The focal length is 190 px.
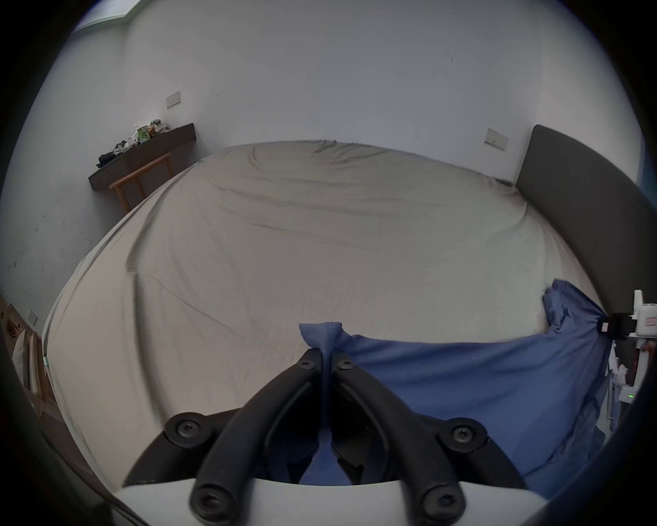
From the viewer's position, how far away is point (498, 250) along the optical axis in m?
0.37

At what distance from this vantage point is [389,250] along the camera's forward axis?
35.3 cm

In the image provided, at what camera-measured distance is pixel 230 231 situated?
388mm

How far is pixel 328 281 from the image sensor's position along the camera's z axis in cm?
30.1

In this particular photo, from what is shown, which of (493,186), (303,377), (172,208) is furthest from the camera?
(493,186)

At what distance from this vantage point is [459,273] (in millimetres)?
318

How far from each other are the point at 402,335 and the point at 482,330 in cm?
14.5

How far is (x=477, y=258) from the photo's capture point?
1.136 ft

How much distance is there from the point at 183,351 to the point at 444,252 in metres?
0.49

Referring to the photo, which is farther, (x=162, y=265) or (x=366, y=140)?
(x=366, y=140)

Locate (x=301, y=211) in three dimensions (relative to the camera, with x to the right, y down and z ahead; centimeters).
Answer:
(-6.4, -12.3, 44.0)

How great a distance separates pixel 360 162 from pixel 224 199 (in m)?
0.54

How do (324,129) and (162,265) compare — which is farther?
(324,129)

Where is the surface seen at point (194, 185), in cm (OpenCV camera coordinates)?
(-51.4, -30.1, 59.5)

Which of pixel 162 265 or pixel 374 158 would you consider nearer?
pixel 162 265

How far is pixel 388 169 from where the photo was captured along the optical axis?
2.225ft

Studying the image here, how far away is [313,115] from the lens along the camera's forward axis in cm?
89.9

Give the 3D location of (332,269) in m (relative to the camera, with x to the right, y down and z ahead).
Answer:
(0.005, 0.009, 0.319)

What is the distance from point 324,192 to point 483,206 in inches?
22.44

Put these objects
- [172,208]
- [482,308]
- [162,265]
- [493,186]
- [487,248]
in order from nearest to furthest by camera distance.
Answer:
[482,308]
[162,265]
[487,248]
[172,208]
[493,186]

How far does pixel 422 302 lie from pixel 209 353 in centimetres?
31.7

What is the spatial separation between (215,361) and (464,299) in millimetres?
390

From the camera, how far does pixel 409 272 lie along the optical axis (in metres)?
0.32
